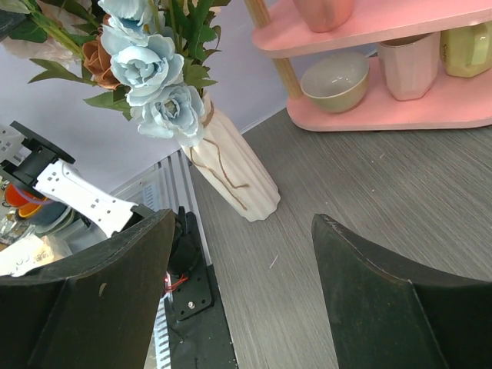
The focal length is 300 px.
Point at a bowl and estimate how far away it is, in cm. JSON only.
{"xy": [334, 77], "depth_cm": 54.2}
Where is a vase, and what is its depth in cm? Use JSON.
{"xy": [231, 173], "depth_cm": 42.4}
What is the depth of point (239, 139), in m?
0.394
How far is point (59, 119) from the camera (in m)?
0.630
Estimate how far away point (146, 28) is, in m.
0.230
